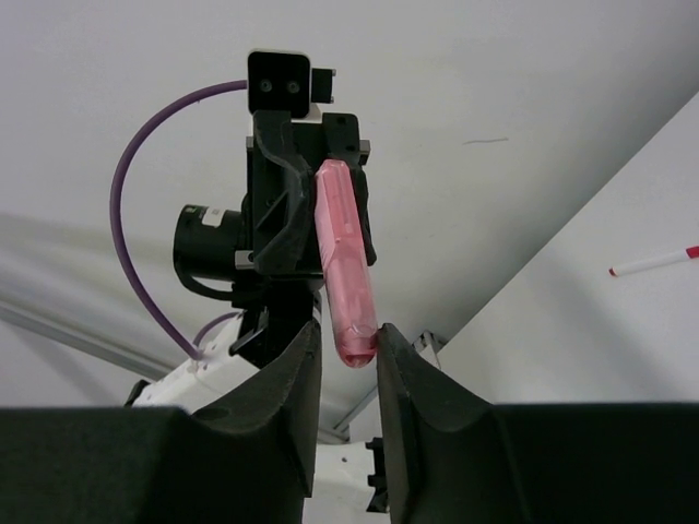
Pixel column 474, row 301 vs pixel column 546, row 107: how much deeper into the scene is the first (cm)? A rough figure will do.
19
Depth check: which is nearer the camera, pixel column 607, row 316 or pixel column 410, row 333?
pixel column 607, row 316
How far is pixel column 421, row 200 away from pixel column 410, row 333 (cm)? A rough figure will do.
30
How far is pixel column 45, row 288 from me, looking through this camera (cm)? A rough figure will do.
79
